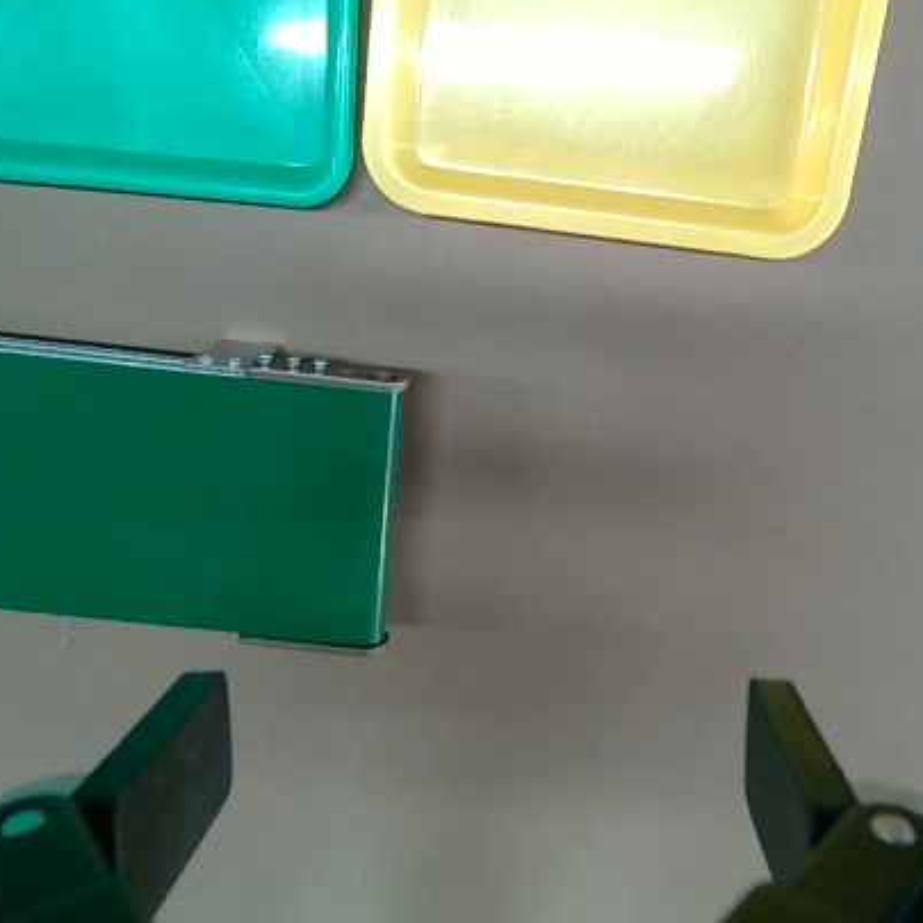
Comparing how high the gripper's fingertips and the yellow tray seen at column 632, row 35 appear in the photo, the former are lower.
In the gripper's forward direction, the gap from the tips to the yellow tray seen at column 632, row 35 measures 346 mm.
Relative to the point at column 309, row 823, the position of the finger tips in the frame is higher.
